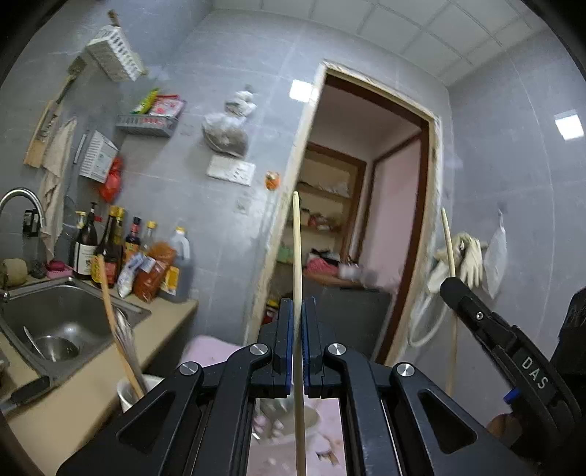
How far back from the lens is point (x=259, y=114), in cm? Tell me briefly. The distance from the camera to point (x=259, y=114) is 79.7 cm.
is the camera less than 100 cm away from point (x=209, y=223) yes
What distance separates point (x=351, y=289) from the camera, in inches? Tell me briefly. Measured from the camera, point (x=351, y=289) is 51.3 in away.
